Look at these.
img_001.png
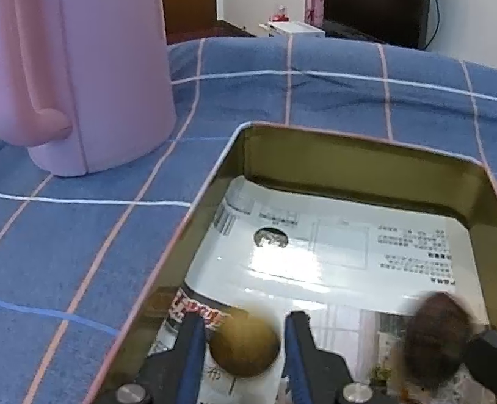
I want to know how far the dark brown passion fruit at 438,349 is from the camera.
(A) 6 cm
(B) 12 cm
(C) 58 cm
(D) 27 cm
B
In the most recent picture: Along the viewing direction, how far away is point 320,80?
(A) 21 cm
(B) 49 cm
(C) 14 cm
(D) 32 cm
D
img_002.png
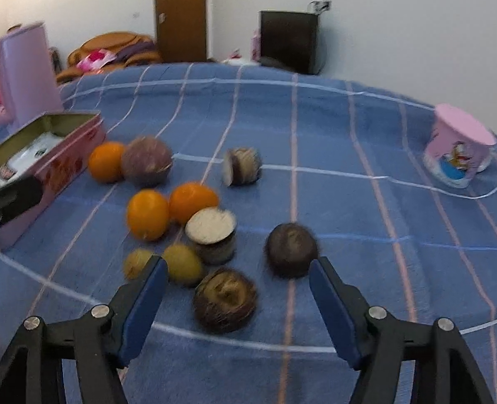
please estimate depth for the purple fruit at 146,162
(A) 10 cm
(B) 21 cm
B
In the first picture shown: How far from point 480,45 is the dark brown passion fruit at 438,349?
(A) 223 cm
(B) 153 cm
B
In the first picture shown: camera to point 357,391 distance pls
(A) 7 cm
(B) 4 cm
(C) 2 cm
A
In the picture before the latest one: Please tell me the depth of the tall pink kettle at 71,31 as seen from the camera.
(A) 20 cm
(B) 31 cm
A
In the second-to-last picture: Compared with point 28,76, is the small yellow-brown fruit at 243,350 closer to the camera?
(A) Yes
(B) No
A
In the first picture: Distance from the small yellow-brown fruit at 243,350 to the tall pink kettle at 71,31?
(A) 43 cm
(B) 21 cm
B
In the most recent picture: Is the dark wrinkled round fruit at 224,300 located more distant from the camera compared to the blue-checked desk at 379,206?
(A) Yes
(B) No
B
